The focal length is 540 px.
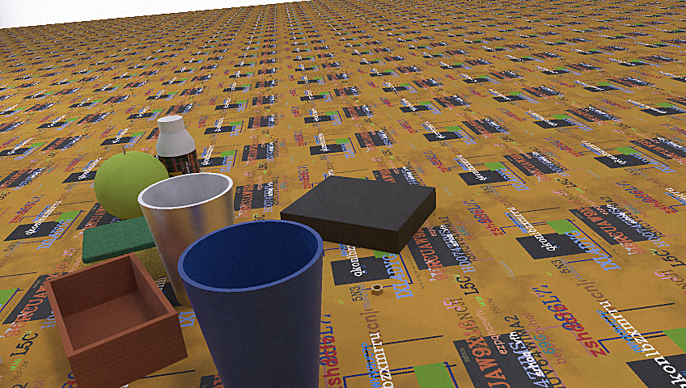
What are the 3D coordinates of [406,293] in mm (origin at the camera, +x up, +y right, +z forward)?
(-84, 53, 453)

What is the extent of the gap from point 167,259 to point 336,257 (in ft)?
0.522

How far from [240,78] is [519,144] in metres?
0.891

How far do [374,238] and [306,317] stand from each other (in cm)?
21.6

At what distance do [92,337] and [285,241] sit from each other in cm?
19.3

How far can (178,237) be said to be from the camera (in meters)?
0.422

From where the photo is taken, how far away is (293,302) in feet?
0.980

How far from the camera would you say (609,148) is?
73.3cm

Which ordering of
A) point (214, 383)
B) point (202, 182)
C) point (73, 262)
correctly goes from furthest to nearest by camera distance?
point (73, 262)
point (202, 182)
point (214, 383)

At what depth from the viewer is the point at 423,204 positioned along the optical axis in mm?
561

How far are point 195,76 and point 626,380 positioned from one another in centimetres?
140.7

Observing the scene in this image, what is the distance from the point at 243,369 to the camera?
0.312 meters

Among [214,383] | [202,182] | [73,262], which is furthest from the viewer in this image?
[73,262]

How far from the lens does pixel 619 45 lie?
56.73 inches

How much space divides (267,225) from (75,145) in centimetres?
74.4

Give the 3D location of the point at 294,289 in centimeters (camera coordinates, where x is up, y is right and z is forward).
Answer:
(-5.3, -2.6, 29.5)

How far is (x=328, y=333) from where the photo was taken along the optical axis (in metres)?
0.413

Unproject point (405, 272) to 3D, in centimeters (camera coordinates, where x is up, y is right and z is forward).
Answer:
(-7.1, 5.6, 48.3)

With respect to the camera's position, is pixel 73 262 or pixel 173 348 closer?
pixel 173 348

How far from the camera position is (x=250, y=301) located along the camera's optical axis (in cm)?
28.6

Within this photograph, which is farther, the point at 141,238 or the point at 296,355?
the point at 141,238

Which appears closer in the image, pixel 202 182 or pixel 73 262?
pixel 202 182

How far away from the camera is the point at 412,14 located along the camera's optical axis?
2681 millimetres
